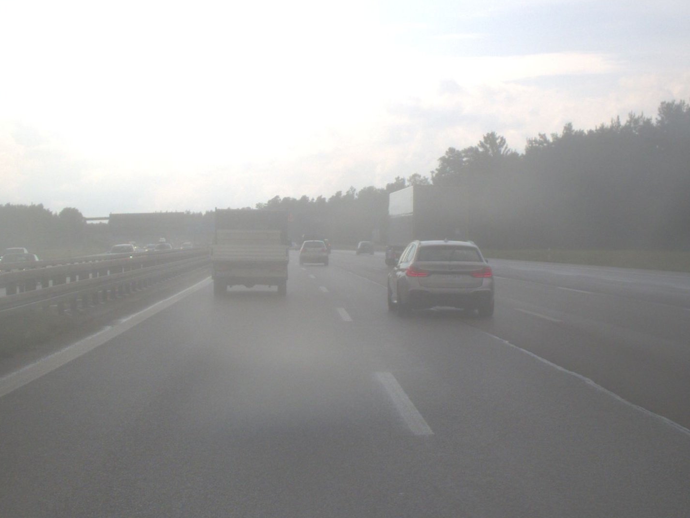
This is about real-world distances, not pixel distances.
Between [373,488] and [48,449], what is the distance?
296 centimetres

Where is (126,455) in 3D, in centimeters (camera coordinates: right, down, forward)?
(-150, 133, 1134)

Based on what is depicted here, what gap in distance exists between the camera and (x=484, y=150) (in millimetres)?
75318

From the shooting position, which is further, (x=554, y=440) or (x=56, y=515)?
(x=554, y=440)

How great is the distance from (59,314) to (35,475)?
16.7m

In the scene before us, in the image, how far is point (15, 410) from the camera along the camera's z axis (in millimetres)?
14415

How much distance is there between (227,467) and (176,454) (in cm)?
87

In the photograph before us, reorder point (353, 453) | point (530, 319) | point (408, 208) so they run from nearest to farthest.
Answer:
1. point (353, 453)
2. point (530, 319)
3. point (408, 208)

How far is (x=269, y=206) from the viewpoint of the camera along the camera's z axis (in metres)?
44.9

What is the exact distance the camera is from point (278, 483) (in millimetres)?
10228

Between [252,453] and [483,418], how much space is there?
2939 millimetres

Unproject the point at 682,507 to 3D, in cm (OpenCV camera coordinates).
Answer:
(190, 139, 940)

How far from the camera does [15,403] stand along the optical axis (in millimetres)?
14592

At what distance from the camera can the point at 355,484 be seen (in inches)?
400

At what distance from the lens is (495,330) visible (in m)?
30.1

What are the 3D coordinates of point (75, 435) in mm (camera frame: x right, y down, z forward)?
(-2041, 1330, 12582)

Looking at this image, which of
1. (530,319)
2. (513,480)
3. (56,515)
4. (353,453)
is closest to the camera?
(56,515)

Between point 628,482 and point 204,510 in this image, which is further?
point 628,482

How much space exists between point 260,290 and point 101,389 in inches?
1034

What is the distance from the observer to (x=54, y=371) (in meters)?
18.5

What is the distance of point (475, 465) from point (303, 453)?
1.18 m

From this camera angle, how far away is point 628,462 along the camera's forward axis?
11.2 meters

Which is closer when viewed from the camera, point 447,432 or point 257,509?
point 257,509
